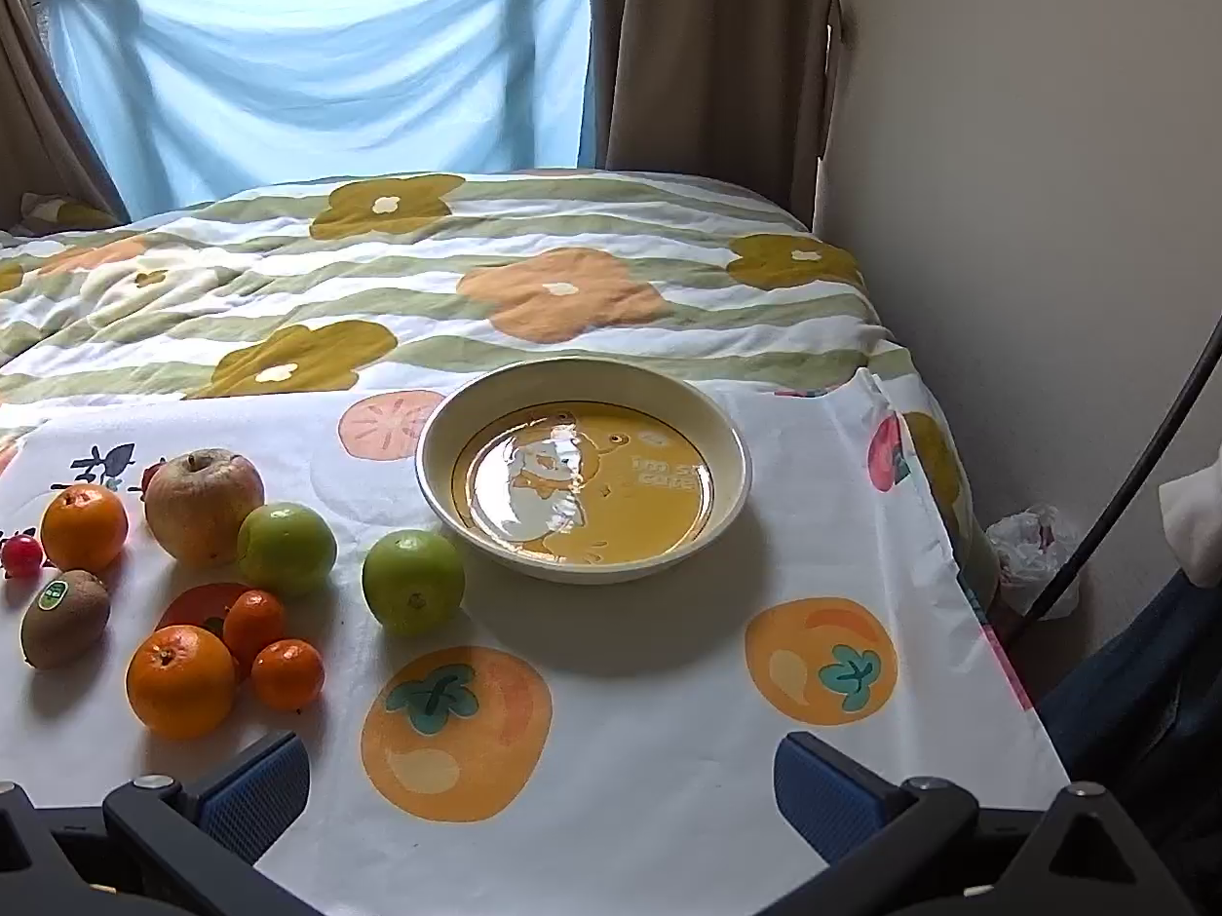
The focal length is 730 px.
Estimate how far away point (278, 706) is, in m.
0.33
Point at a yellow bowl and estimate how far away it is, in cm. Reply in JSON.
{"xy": [479, 408], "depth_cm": 47.1}
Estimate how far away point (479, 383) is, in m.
0.47
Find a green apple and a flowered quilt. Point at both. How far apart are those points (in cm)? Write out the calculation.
Green apple: at (415, 580), depth ≈ 35.0 cm
Flowered quilt: at (431, 281), depth ≈ 100.0 cm
Gap across the image ≈ 43.3 cm
Depth gap = 100.0 - 35.0 = 65.0 cm
Distance = sqrt(gap across the image^2 + depth gap^2) = sqrt(43.3^2 + 65.0^2) = 78.1 cm
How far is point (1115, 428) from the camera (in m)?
0.65
